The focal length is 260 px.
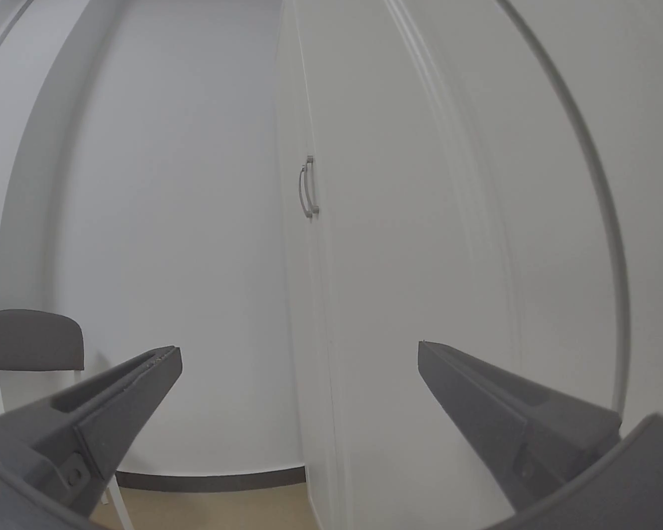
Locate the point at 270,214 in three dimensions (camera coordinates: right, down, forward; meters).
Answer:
(-0.254, -0.210, 1.046)

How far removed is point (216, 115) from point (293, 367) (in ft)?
3.862

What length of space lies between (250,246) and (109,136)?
2.880 feet

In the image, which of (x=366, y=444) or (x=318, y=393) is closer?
(x=366, y=444)

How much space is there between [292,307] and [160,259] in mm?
582

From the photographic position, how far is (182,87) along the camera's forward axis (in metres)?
0.956

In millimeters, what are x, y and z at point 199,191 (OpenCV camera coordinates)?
(-548, -298, 957)

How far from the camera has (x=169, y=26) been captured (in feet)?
3.087

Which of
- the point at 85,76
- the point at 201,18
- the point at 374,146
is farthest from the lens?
the point at 201,18

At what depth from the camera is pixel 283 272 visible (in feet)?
3.364

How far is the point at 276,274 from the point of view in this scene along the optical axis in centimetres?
103.0

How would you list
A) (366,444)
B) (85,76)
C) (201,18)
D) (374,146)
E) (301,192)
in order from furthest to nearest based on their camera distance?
(201,18) → (85,76) → (301,192) → (366,444) → (374,146)

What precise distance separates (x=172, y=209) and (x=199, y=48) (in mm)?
986

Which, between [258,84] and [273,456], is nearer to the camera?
[273,456]

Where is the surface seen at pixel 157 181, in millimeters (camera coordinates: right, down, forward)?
(-737, -336, 899)

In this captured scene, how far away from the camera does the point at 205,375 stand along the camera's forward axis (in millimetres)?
903

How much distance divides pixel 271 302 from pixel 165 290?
421 millimetres

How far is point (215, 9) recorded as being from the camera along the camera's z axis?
1.044m

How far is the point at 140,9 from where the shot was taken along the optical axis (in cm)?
87.2

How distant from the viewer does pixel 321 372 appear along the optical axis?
496 millimetres

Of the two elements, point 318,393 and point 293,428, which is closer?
point 318,393

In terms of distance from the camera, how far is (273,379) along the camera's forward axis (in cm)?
98.5

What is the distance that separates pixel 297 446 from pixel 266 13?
94.44 inches
